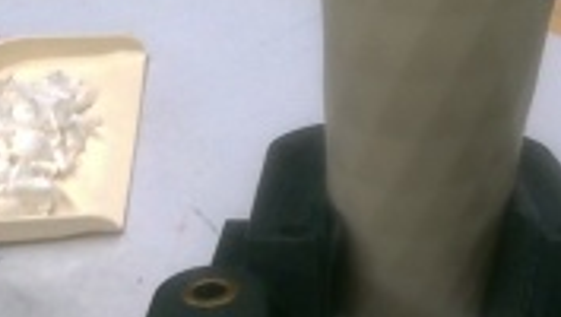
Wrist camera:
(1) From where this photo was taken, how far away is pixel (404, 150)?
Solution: I'd say 7.4 cm.
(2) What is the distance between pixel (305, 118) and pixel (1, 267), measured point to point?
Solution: Best guess: 18.3 cm.
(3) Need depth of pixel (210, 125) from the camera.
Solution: I'd say 42.0 cm.
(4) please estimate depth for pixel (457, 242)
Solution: Around 8.2 cm.
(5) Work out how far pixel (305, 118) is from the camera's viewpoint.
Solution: About 41.8 cm.
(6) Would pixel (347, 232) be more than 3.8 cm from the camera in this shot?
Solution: Yes
